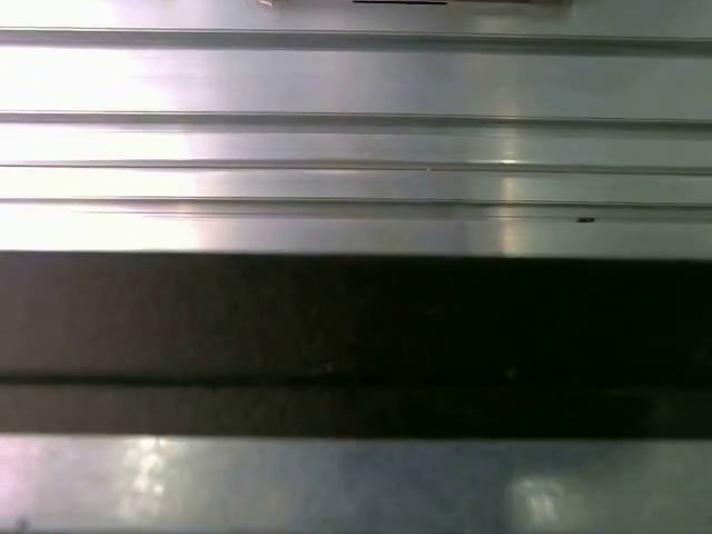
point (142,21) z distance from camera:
20 cm
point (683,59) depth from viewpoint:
21 cm
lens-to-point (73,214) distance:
21 cm
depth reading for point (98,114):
20 cm
